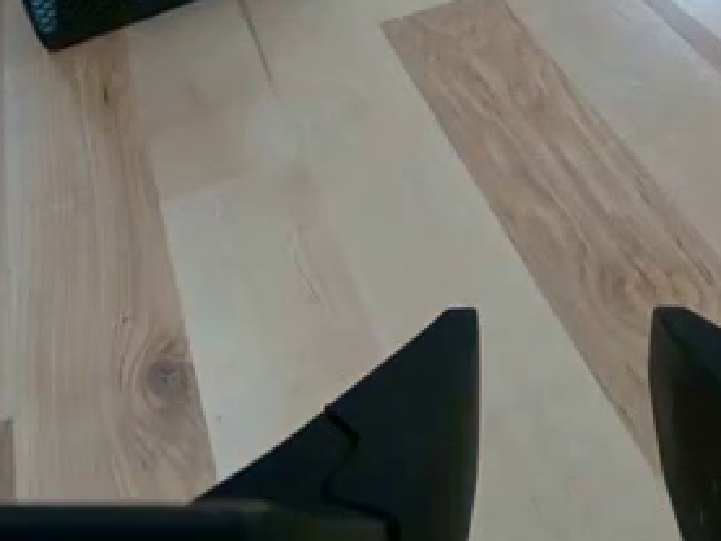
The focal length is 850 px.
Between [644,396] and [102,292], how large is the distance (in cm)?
14.7

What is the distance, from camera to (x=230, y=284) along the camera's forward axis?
0.237 m

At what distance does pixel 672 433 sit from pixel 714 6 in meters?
0.238

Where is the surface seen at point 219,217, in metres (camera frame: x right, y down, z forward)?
(-0.040, -0.016, 0.256)

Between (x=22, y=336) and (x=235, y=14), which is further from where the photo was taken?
(x=235, y=14)

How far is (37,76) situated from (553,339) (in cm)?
21.9

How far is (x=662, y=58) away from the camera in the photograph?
0.266 metres

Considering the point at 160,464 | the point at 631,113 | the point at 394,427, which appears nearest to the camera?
the point at 394,427

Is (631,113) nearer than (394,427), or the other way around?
(394,427)

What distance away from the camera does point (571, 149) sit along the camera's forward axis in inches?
9.70

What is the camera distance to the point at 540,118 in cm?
25.8

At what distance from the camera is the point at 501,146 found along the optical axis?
0.830 ft

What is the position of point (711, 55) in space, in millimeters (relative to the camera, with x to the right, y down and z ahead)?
(117, -71, 263)

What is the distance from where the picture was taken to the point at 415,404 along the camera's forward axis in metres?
0.078

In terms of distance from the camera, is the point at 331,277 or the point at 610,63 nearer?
the point at 331,277

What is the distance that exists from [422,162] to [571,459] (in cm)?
10.6

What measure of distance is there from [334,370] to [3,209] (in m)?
0.127

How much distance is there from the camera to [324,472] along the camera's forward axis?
6.7cm

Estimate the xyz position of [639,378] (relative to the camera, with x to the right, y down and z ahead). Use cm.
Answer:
(6.6, 2.6, 19.3)

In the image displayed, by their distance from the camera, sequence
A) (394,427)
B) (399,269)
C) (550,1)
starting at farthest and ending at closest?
(550,1) → (399,269) → (394,427)

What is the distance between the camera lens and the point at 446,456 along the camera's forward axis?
0.078m

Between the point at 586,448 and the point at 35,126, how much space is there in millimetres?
215

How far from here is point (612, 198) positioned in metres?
0.231
